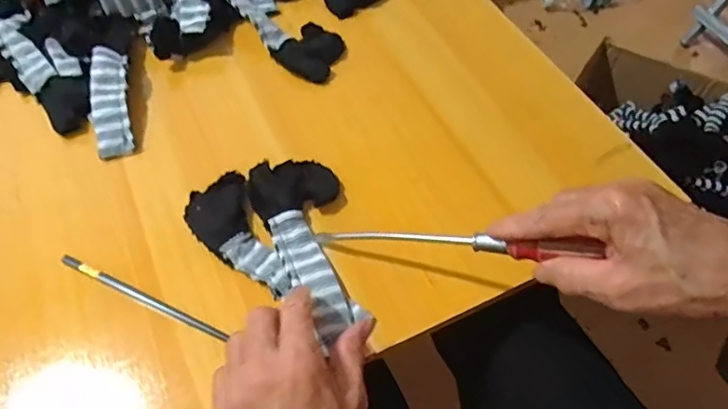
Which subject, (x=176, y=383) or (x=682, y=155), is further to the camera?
(x=682, y=155)

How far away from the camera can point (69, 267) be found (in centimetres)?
45.5

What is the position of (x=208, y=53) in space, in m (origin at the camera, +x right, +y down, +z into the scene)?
(-0.173, -0.169, 0.615)

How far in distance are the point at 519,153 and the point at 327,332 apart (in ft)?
0.787

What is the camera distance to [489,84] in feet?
1.822

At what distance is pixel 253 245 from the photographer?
456 millimetres

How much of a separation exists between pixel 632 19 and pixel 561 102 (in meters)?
1.033

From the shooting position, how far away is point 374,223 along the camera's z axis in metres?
0.472

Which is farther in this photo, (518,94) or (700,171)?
(700,171)

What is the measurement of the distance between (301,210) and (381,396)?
0.178 meters

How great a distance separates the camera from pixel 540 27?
1369mm

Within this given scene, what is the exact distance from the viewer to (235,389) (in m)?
0.328

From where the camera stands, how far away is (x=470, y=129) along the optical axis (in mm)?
519

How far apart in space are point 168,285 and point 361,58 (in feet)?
1.007

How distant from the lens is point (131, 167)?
0.516m

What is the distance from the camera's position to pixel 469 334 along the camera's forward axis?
18.66 inches

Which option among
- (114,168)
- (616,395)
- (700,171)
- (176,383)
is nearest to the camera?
(176,383)

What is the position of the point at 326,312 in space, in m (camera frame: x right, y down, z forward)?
(-0.028, 0.080, 0.407)

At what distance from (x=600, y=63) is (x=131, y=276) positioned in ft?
3.072

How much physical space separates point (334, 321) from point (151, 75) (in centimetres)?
36.0

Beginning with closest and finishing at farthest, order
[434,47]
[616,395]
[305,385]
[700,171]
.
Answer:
[305,385]
[616,395]
[434,47]
[700,171]

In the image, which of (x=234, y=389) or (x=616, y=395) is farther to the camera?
(x=616, y=395)

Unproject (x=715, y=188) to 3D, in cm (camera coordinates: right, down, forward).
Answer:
(55.6, -2.6, 87.2)
